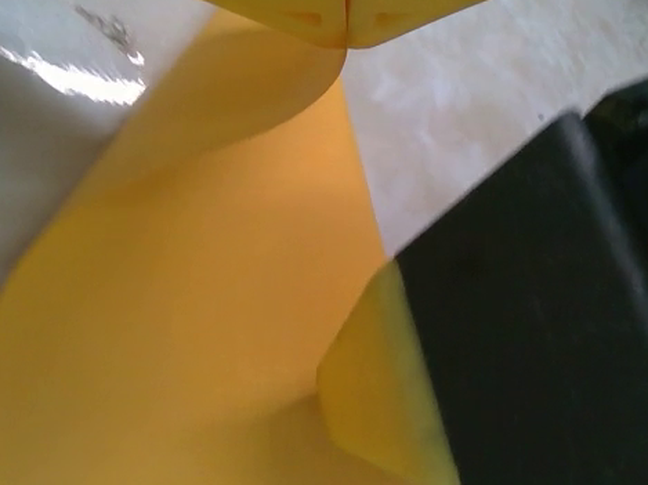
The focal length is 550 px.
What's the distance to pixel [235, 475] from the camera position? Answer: ~0.11 m
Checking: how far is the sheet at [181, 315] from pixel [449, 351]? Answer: ~0.06 m
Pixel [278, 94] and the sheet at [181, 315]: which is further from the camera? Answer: pixel [278, 94]
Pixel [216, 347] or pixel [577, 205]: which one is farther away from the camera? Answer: pixel [216, 347]
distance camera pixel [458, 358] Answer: ~0.07 m
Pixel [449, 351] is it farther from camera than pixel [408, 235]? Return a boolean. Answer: false
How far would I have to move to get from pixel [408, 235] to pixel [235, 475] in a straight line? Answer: ~0.08 m
